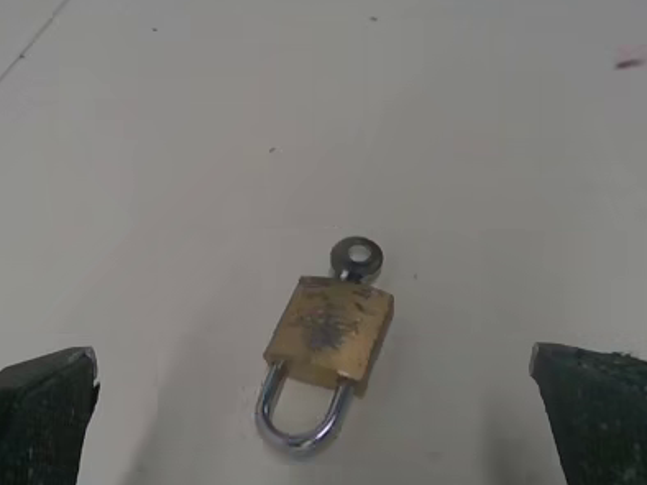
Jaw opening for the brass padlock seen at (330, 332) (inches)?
0.9 in
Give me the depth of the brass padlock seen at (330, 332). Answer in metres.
0.139 m
